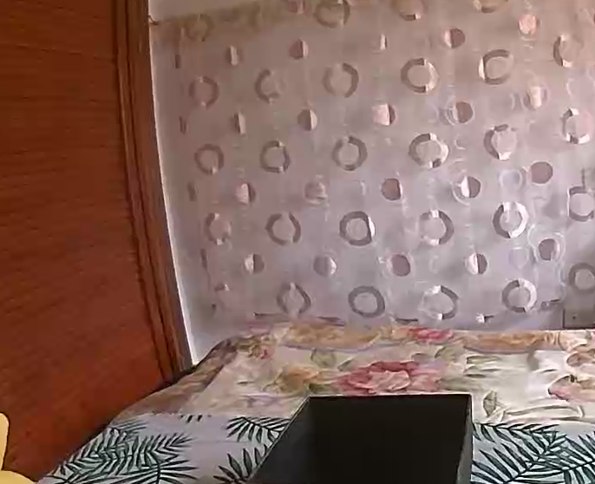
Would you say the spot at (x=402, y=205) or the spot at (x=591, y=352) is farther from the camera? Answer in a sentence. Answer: Comparing how far the spot at (x=402, y=205) and the spot at (x=591, y=352) are from the camera, the farther is the spot at (x=402, y=205).
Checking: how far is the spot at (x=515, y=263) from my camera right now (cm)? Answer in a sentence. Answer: The depth at the spot at (x=515, y=263) is 207 centimeters.
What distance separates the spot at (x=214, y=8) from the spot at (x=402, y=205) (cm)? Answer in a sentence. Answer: Measured point to point, the spot at (x=214, y=8) and the spot at (x=402, y=205) are 129 centimeters apart.
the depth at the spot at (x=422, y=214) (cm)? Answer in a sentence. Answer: The camera sees the spot at (x=422, y=214) at a depth of 217 centimeters.
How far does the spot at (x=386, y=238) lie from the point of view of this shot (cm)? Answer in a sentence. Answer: From where the picture was taken, the spot at (x=386, y=238) is about 223 centimeters away.
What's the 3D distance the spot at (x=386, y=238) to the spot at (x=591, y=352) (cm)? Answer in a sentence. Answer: The real-world distance between the spot at (x=386, y=238) and the spot at (x=591, y=352) is approximately 112 centimeters.
